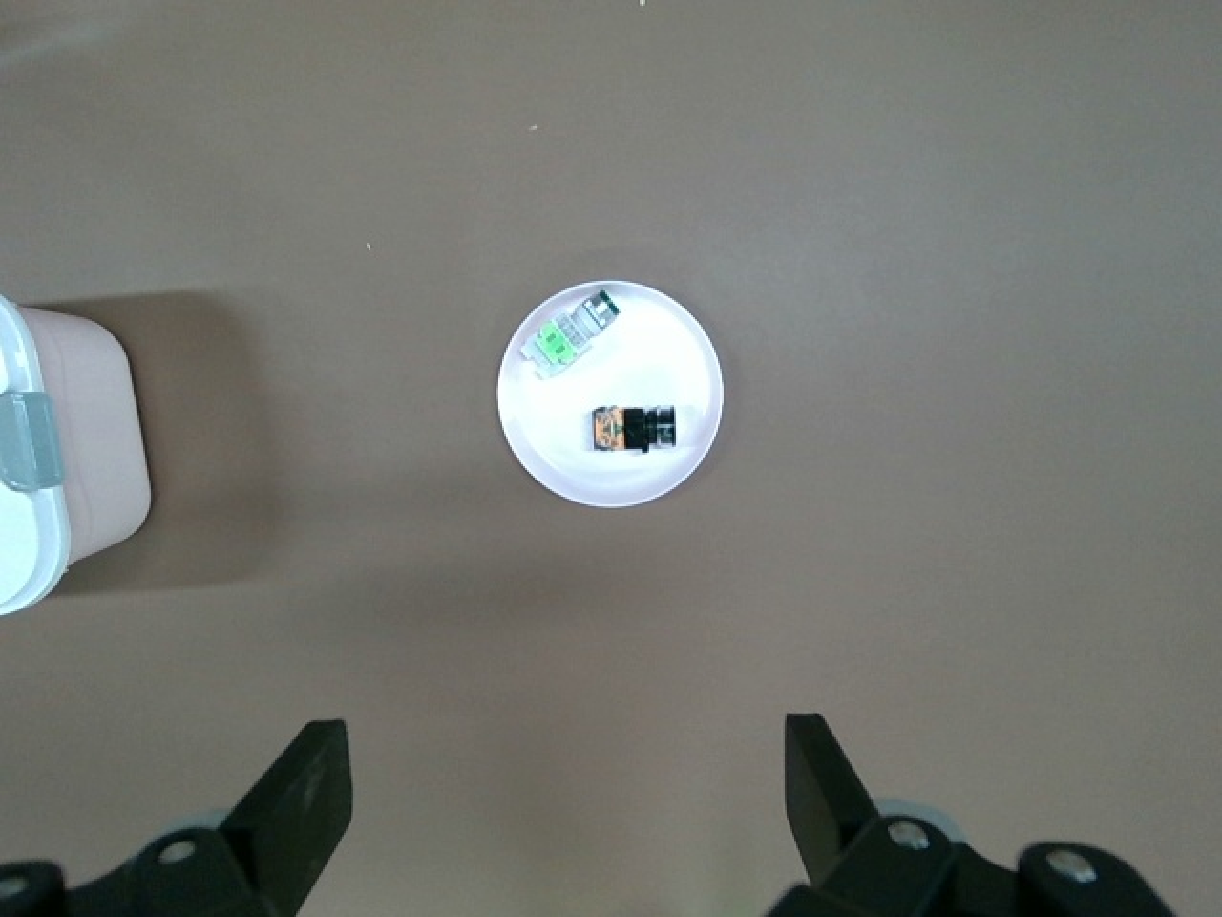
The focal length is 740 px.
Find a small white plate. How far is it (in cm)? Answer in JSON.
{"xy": [655, 358], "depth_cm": 61.3}
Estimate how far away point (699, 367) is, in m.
0.610
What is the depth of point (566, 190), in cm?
60.1
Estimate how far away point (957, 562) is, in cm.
62.4
